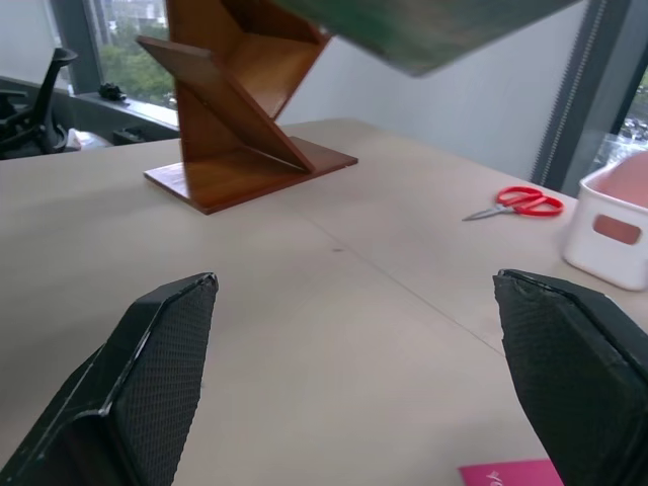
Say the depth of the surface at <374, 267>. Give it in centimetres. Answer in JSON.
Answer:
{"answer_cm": 39.5}
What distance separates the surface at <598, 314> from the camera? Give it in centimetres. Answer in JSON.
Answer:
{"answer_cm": 7.0}
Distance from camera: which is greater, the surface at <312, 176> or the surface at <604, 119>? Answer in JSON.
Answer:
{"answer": "surface at <604, 119>"}
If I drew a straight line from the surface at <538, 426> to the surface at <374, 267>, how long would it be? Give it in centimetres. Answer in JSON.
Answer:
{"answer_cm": 31.6}
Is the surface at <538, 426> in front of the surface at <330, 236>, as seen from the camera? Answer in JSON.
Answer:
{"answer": true}
